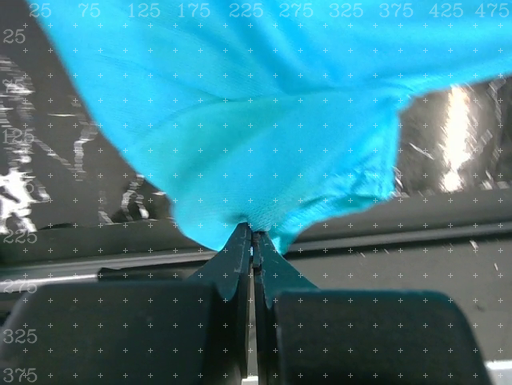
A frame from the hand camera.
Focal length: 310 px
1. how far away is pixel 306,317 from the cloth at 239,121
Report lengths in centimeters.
15.3 cm
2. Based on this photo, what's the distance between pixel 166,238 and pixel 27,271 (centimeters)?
12.8 cm
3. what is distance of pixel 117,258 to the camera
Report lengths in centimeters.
25.1 cm
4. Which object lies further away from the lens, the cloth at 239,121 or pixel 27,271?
Pixel 27,271
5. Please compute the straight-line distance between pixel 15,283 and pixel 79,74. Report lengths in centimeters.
18.8 cm
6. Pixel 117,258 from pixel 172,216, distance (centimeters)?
6.7 cm
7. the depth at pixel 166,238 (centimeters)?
23.9 cm
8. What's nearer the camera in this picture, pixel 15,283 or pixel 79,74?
Pixel 79,74
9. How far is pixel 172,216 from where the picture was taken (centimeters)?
22.6 cm
